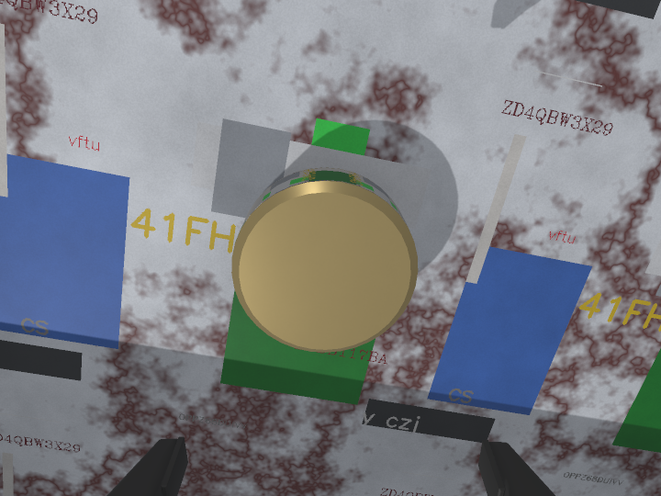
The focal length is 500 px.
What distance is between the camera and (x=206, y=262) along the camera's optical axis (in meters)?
0.26

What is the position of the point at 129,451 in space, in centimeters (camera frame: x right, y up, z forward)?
(-12.0, -12.2, 30.3)

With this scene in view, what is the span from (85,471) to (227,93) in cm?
24.3

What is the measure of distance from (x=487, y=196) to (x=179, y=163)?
0.498 ft

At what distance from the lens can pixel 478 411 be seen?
0.979 ft

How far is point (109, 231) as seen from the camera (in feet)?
0.83

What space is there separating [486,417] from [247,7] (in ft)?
0.84

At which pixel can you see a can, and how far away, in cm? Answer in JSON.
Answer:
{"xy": [324, 261], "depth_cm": 22.4}

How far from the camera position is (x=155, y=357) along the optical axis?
28.0 cm

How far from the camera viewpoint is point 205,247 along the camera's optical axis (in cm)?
25.8

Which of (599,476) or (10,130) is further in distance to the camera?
(599,476)

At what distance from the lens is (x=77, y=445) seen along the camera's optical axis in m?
0.30

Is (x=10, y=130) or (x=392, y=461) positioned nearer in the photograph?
(x=10, y=130)

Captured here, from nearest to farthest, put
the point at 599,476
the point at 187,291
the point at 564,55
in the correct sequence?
1. the point at 564,55
2. the point at 187,291
3. the point at 599,476

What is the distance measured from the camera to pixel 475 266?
0.869ft

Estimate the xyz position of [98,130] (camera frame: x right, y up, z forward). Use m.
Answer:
(-0.108, 0.055, 0.236)

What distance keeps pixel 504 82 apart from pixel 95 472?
31.8 centimetres

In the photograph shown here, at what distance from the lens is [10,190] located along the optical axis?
0.24 meters
